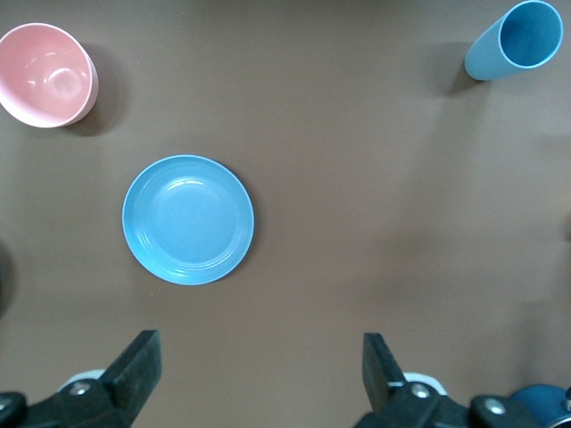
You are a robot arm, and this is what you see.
1. Would a 0.88 m advance of the TCP along its approach vector fall short of the blue plate at (188, 219)? True or false?
false
2. I'm trying to aim at the blue plate at (188, 219) — tell me the sideways and up/down shift. (Unit: m) Leave out the unit. Positive means right and up.
(-0.139, +0.010)
